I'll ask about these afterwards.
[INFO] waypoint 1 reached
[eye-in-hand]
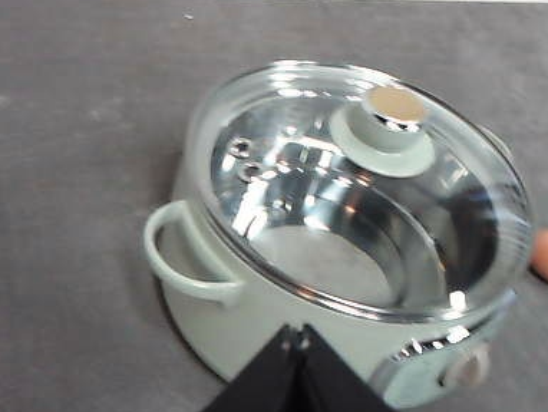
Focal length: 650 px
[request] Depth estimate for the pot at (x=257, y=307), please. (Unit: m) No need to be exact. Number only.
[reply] 0.36
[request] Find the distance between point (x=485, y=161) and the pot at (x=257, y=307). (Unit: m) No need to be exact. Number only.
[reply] 0.22
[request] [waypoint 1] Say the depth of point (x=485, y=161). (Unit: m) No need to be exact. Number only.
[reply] 0.48
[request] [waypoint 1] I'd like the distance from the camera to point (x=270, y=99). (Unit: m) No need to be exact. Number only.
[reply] 0.48
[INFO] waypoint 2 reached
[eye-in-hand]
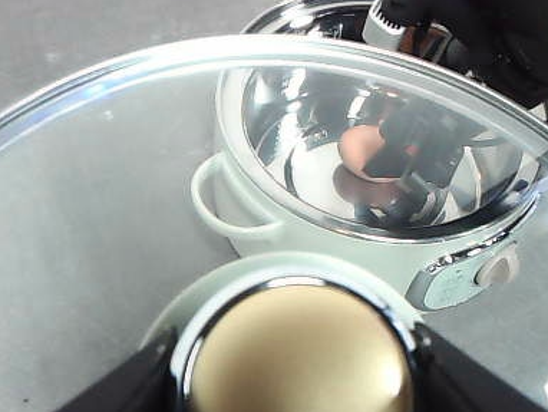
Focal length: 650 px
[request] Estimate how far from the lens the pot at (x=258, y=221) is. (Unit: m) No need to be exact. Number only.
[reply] 0.41
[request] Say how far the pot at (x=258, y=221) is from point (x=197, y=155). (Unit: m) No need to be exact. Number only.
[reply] 0.14
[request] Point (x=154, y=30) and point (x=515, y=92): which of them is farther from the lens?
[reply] point (x=154, y=30)
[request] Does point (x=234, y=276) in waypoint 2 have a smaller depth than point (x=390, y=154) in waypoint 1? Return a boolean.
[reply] True
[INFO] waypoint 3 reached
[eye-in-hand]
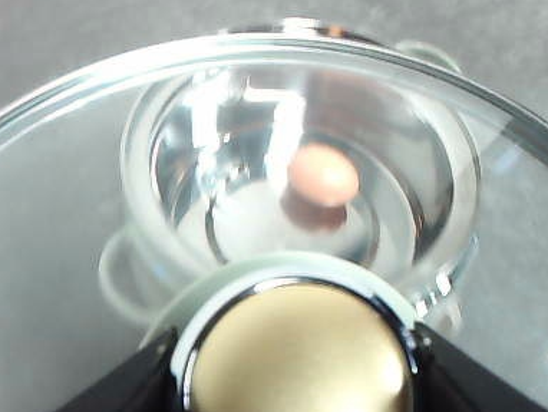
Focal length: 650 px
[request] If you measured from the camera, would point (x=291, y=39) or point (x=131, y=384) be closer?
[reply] point (x=131, y=384)
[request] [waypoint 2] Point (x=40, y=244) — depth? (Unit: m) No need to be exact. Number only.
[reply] 0.52
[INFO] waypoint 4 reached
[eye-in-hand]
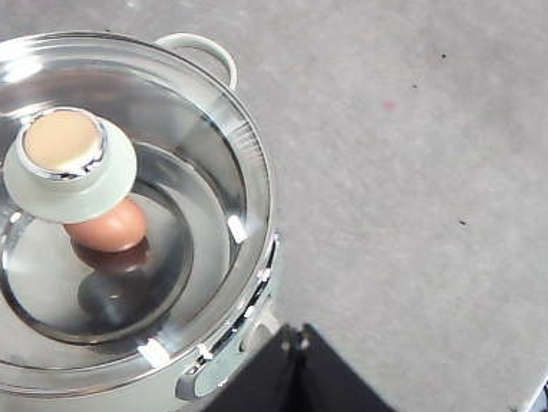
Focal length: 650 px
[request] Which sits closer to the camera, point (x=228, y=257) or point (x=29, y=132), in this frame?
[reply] point (x=29, y=132)
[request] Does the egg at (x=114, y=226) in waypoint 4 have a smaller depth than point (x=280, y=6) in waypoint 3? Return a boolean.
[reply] True
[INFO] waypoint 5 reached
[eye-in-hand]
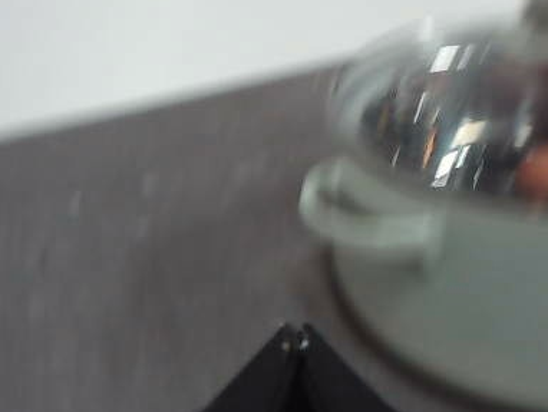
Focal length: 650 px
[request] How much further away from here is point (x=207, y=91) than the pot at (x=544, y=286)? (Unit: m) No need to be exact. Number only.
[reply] 0.52
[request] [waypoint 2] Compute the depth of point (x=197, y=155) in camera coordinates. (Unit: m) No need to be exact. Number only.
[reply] 0.54
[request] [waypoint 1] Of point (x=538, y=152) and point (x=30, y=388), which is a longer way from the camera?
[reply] point (x=538, y=152)
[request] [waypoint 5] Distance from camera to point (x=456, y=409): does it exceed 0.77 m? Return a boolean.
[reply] False
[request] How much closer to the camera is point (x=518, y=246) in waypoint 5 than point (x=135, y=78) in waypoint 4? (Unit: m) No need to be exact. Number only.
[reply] 0.20
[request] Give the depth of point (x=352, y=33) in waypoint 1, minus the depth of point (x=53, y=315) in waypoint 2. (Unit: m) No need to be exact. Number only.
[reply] 0.33
